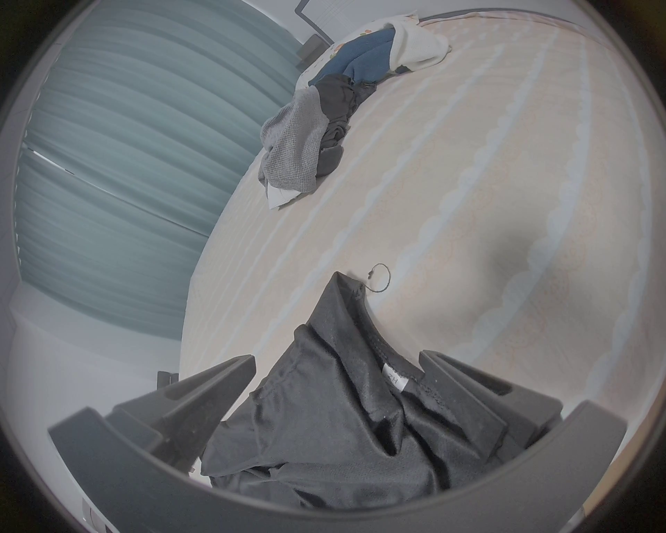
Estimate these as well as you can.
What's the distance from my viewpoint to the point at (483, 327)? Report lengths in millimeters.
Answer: 87 millimeters
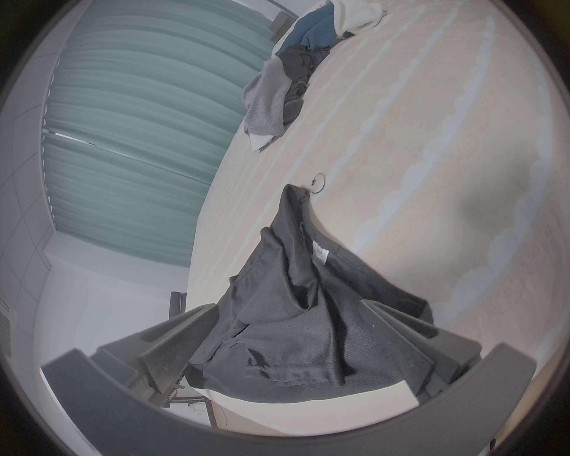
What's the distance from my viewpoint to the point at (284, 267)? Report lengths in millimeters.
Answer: 155 millimeters
